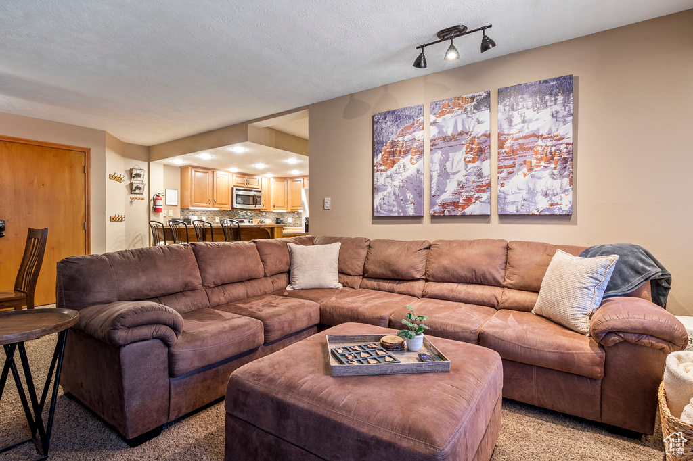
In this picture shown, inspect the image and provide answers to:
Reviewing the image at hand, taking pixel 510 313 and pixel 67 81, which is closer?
pixel 510 313

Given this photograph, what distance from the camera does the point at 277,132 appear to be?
211 inches

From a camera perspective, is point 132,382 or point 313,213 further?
point 313,213

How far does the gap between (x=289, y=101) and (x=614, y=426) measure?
391cm

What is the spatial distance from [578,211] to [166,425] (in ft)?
10.0

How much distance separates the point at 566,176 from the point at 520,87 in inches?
32.0

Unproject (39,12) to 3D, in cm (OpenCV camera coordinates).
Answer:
(-201, -143, 229)

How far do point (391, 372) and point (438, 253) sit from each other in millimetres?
1671

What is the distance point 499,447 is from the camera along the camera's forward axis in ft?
5.48

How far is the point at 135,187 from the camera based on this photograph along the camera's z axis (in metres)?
6.07

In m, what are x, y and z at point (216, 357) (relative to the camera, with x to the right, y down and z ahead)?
(-0.72, 0.71, 1.93)

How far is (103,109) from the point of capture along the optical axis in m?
4.20

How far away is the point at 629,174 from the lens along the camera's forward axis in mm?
2455

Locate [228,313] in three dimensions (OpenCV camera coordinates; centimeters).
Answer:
(-81, 57, 239)

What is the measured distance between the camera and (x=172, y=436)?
175 cm

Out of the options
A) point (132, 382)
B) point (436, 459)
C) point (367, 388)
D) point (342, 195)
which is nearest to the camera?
point (436, 459)

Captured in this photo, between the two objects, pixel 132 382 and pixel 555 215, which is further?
pixel 555 215

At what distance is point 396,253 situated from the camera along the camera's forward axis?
10.0 ft

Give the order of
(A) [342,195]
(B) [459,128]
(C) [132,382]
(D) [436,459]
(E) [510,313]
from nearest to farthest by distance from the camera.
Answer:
1. (D) [436,459]
2. (C) [132,382]
3. (E) [510,313]
4. (B) [459,128]
5. (A) [342,195]

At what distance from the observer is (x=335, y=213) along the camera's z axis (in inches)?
156

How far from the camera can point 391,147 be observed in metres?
3.47

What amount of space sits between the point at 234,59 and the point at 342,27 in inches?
40.8

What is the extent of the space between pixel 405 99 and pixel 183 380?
9.79 ft
